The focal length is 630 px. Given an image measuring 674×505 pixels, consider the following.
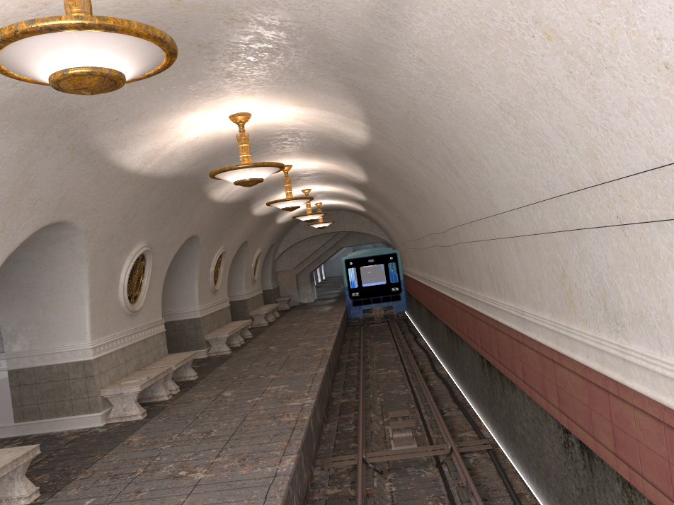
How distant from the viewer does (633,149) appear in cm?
285

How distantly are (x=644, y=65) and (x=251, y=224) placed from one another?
16.8 metres

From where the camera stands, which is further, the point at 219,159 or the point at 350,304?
the point at 350,304

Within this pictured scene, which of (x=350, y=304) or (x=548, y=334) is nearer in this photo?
(x=548, y=334)

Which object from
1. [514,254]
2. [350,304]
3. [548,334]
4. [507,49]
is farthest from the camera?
[350,304]

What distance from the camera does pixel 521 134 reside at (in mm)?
4059

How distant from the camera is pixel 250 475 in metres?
6.02

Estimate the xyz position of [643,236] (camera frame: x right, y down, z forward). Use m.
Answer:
(1.54, -0.08, 3.16)

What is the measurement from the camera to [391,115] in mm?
6542

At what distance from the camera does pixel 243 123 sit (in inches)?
326

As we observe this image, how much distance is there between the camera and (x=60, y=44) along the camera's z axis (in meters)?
3.11

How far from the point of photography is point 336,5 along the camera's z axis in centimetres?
424

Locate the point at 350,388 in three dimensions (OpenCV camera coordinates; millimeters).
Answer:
(296, 3090, 14212)

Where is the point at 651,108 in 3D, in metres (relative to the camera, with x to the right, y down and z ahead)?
(1.26, -0.58, 2.53)

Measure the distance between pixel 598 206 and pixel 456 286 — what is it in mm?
7049

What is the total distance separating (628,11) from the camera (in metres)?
2.26

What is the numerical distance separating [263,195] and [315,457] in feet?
27.6

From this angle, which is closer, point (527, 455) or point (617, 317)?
point (617, 317)

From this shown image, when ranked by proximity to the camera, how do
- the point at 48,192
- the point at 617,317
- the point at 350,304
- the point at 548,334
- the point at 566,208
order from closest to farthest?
the point at 617,317 < the point at 566,208 < the point at 548,334 < the point at 48,192 < the point at 350,304

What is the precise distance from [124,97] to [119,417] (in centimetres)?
497

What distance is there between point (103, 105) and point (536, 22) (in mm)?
4725

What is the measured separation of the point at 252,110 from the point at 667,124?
629 centimetres

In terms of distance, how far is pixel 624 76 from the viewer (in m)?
2.55
